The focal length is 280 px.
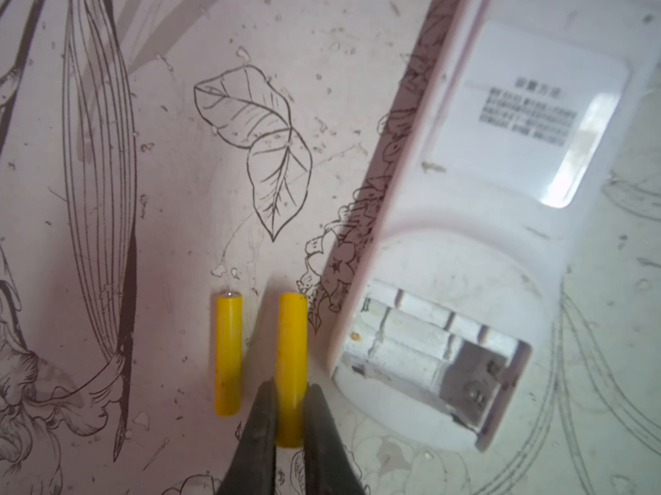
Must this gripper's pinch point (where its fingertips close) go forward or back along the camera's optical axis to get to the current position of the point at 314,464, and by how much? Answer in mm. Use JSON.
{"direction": "back", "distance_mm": 31}

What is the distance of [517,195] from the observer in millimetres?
92

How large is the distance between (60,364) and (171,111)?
0.118m

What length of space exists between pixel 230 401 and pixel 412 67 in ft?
0.440

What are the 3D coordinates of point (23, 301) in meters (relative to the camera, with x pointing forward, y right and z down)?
(0.109, -0.142, 0.024)

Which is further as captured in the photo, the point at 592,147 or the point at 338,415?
the point at 338,415

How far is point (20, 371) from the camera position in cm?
11.1

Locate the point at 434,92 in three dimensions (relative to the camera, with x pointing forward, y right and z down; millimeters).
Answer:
(90, 31, -44)

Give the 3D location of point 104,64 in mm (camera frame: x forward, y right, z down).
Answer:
(104, -96, -73)

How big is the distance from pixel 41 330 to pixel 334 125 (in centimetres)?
15.5

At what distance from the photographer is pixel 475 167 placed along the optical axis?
0.301ft

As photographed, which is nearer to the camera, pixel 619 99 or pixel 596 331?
pixel 619 99

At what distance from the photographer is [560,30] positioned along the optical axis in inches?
3.47

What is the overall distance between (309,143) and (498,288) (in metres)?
0.077

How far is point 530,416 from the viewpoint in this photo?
0.112 meters

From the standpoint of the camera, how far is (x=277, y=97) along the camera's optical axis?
0.344 ft

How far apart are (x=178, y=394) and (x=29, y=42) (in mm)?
160

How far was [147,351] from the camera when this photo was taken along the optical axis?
0.111m

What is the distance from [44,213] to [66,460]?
107 mm

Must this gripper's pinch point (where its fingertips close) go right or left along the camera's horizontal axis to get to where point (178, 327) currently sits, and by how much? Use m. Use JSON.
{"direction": "left", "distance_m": 0.049}

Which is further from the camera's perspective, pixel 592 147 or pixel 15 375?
pixel 15 375

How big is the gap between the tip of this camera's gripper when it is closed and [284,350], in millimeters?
17

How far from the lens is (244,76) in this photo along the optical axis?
104 millimetres

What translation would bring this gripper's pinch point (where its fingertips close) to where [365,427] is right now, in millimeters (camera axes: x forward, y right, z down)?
(18, 28, 16)

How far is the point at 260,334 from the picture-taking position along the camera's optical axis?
0.110 meters
